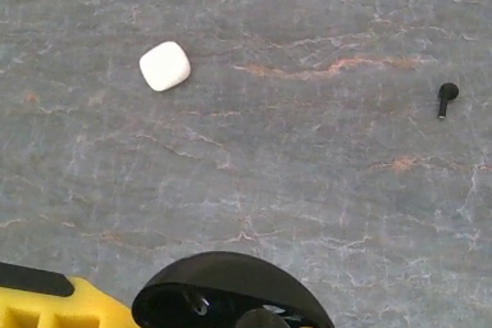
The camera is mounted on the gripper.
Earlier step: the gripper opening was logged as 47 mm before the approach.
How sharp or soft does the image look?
The image looks somewhat soft and low in resolution.
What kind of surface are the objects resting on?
Grey, marble-like veined surface
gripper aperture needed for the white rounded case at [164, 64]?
47 mm
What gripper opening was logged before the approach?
47 mm
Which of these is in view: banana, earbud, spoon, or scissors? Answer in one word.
Earbud
